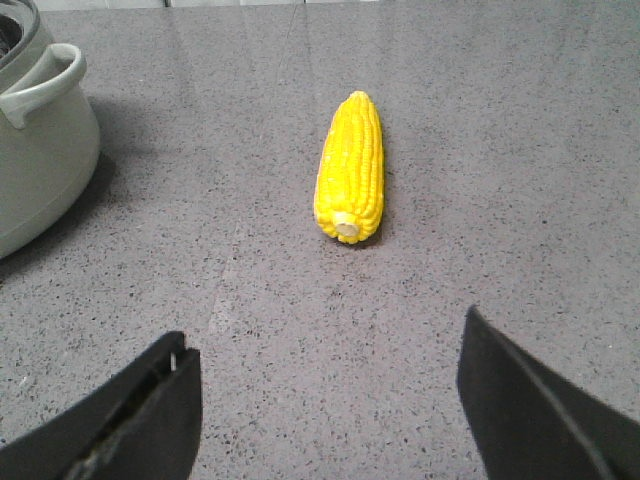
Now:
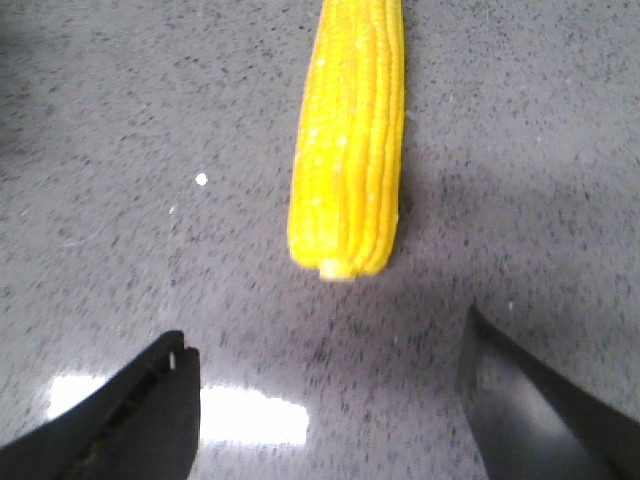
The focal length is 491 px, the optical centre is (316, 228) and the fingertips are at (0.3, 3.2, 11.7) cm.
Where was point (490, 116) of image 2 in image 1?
[440, 172]
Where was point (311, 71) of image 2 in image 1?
[327, 137]
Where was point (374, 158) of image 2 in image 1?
[365, 163]
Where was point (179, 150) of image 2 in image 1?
[244, 194]
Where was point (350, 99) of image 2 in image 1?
[349, 139]
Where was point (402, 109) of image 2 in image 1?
[381, 152]
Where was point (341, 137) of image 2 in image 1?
[345, 152]
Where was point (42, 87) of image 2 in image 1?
[162, 170]
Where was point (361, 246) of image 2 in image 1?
[359, 199]
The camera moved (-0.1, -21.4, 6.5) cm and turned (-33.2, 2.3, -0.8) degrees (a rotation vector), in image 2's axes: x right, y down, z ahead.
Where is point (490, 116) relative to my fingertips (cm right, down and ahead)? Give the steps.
Match in image 1: (440, 172)
Lens distortion: small
Without the rotation = (440, 172) rotated by (33.2, -2.3, 0.8) degrees = (454, -174)
Shift in y = -174 − 116 = -290 px
Pixels from centre = -174 − 228 = -402 px
Depth = (focal length × move down − pixels from centre × move ahead) / shift = (491 × (-21.4) − (-402) × 6.5) / (-290) = (-10507.4 − (-2613)) / (-290) = -7894.4 / (-290) = 27.2 cm
Right of the camera ≈ 9.5 cm
Down from the camera ≈ -6.1 cm
Offset = (right, down, depth) − fingertips = (9.5, -6.1, 27.2) − (0.3, 3.2, 11.7) = (9.2, -9.3, 15.5) cm
If I closed now, would that point be between the fingertips? no
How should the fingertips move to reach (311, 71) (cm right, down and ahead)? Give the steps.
Match in image 1: (327, 137)
Lens distortion: small
Without the rotation = (327, 137) rotated by (33.2, -2.3, 0.8) degrees = (311, -241)
Shift in y = -241 − 71 = -312 px
Pixels from centre = -241 − 228 = -469 px
Depth = (focal length × move down − pixels from centre × move ahead) / shift = (491 × (-21.4) − (-469) × 6.5) / (-312) = (-10507.4 − (-3048.5)) / (-312) = -7458.9 / (-312) = 23.9 cm
Right of the camera = (x − centre x) × depth / focal length = (311 − 316) × 23.9 / 491 = -0.2 cm
Down from the camera = (y − centre y) × depth / focal length = (71 − 228) × 23.9 / 491 = -7.6 cm
Offset = (right, down, depth) − fingertips = (-0.2, -7.6, 23.9) − (0.3, 3.2, 11.7) = (-0.5, -10.8, 12.2) cm
If I closed now, would that point be between the fingertips? no
